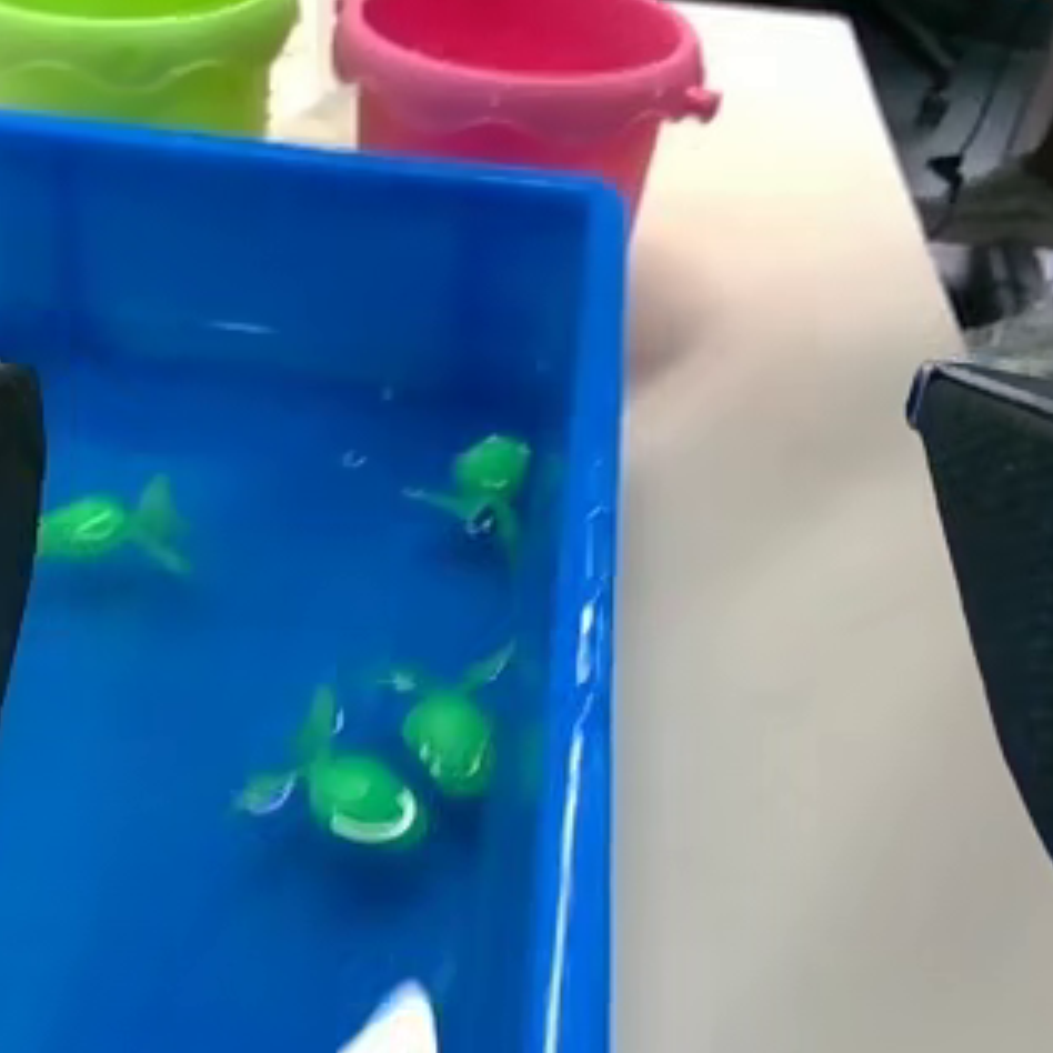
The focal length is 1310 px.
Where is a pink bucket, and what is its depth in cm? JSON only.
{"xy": [578, 88], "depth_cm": 35.7}
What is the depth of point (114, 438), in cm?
34.7
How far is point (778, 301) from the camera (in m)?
0.446
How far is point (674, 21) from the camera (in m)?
0.405
